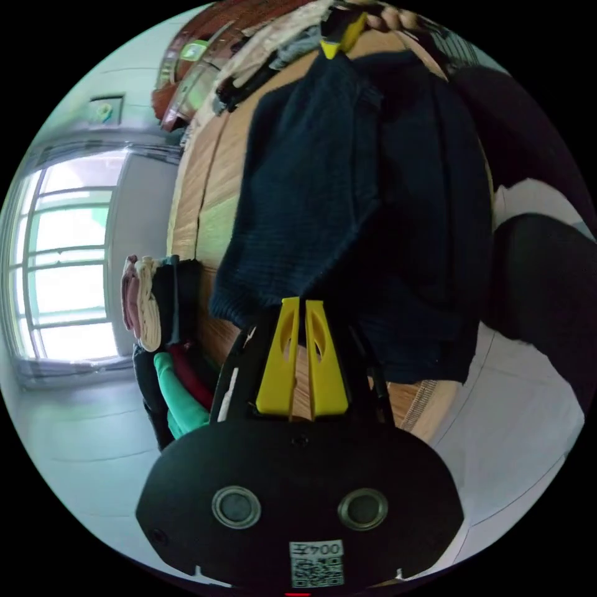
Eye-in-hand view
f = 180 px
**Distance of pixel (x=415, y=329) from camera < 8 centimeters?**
No.

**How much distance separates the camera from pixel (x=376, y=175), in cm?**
Roughly 17.8 centimeters.

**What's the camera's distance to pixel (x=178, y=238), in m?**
Somewhere near 0.968 meters.

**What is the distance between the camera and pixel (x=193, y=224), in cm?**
Roughly 70.6 centimeters from the viewpoint.

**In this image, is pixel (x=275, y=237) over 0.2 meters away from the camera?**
Yes.

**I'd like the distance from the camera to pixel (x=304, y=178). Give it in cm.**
Its depth is about 25.7 centimeters.

